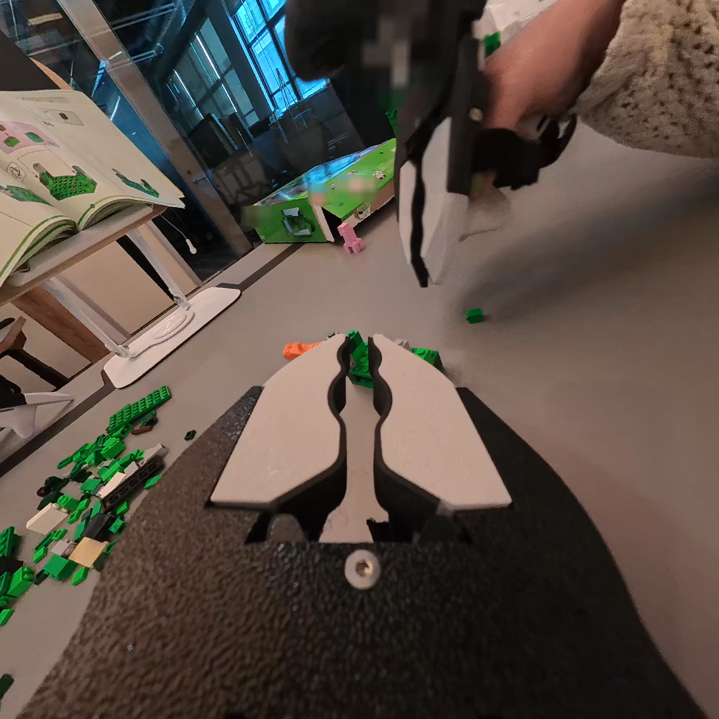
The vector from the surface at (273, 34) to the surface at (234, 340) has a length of 6042 mm.
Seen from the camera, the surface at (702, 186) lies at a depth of 240 mm.
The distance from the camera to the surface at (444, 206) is 180 mm.
